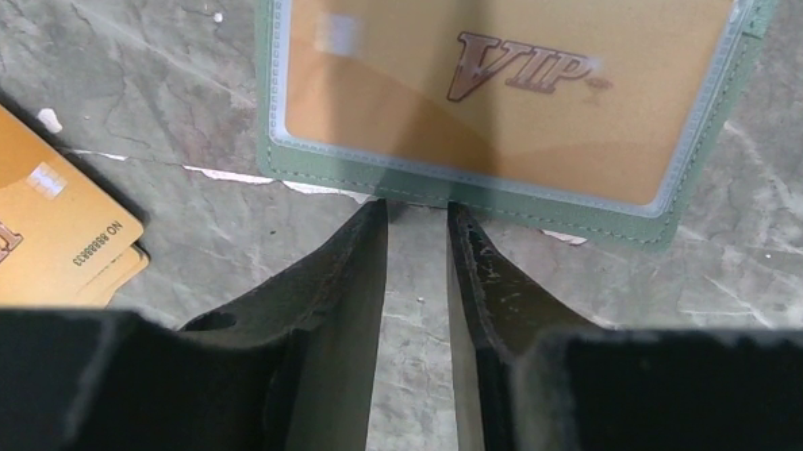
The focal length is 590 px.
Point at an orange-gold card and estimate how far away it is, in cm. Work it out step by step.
Position in the image: (503, 45)
Opposite edges: (290, 13), (698, 93)
Size in pixels = √((698 − 290)² + (93 − 13)²) = 416 px
Actual size ≈ 8.6 cm
Distance = focal length × actual size / size in pixels = 590 × 8.6 / 416 = 12.2 cm
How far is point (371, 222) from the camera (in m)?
0.123
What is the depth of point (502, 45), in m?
0.119
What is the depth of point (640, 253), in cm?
15.2
